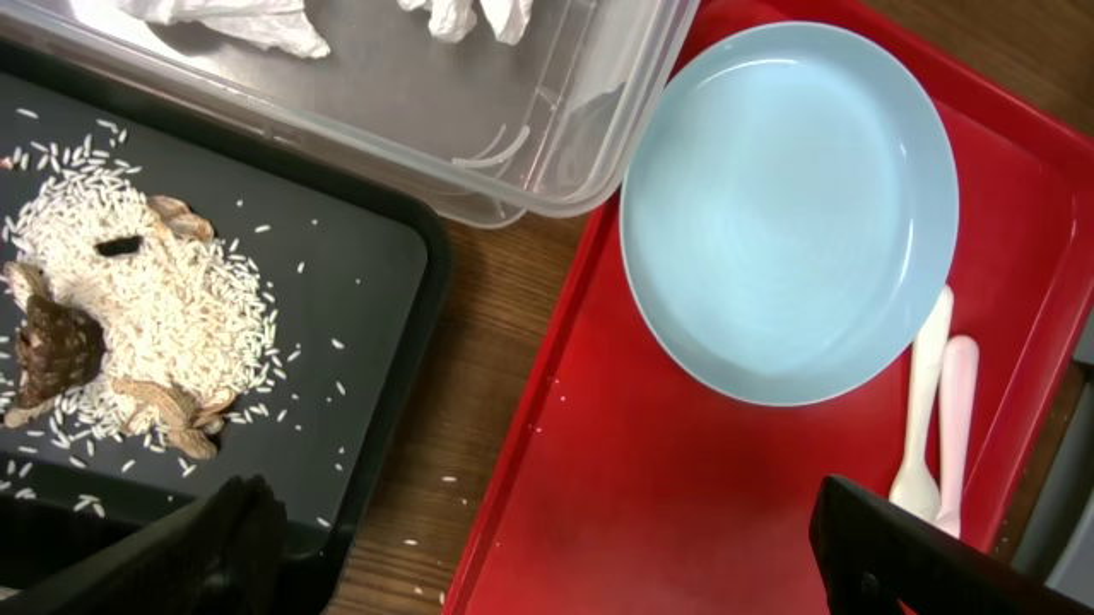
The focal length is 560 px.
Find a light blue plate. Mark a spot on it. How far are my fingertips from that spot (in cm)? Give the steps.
Where the fingertips would meet: at (543, 505), depth ≈ 9.5 cm
Light blue plate: at (788, 222), depth ≈ 28.8 cm
Forward = object depth - fingertip depth = 28.8 - 9.5 = 19.3 cm
Right of the fingertips ≈ 12.6 cm
Down from the fingertips ≈ -7.9 cm
Distance = √(forward² + right² + down²) = √(19.3² + 12.6² + (-7.9)²) = 24.4 cm
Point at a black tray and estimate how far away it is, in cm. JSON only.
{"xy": [378, 241], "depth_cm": 24.9}
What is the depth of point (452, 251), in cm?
25.1
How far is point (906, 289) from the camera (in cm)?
29.7
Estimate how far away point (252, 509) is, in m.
0.09
